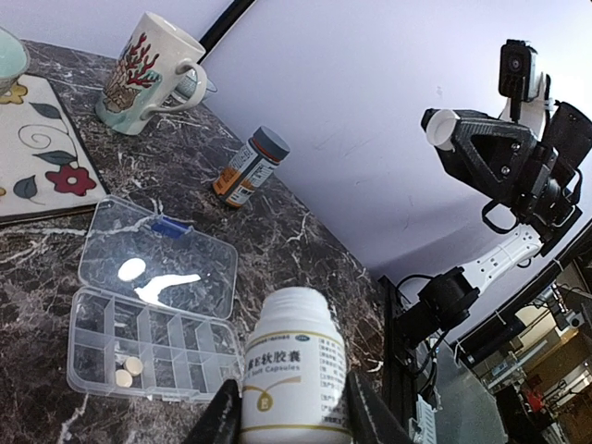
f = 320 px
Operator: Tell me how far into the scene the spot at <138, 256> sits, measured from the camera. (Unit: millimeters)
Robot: Depth: 244 millimeters.
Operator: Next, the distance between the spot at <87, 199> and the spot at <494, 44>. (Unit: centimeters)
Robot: Around 80.5 centimeters, point to point.
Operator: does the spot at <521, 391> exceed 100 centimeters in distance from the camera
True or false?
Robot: true
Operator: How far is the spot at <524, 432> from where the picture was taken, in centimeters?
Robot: Depth: 205.8 centimeters.
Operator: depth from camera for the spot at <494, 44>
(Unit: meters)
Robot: 0.537 meters.
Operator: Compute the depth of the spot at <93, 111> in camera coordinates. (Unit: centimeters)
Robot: The spot at <93, 111> sits about 33.1 centimeters away.
